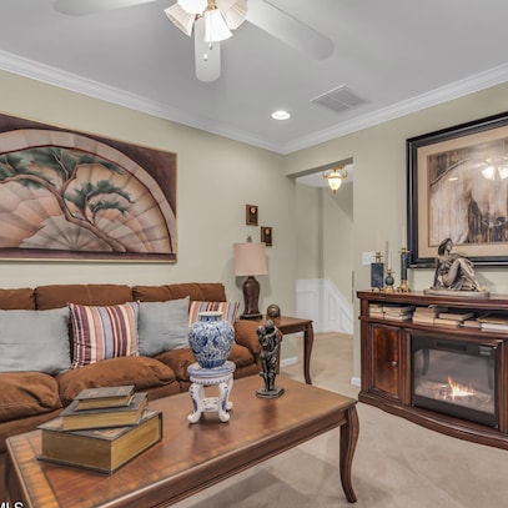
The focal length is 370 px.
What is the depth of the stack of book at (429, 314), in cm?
268.9
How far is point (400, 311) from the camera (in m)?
2.859
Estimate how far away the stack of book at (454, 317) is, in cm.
254.9
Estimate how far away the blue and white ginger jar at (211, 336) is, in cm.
146.0
